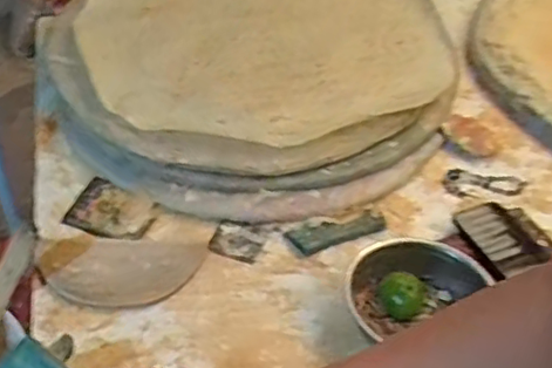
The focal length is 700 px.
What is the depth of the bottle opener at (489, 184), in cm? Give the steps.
Opposite edges: (442, 180), (521, 191)
Actual size ≈ 11.3 cm
Apparent size = √((521 − 442)² + (191 − 180)²) = 80 px
Distance = focal length × actual size / apparent size = 700 × 11.3 / 80 = 98.9 cm
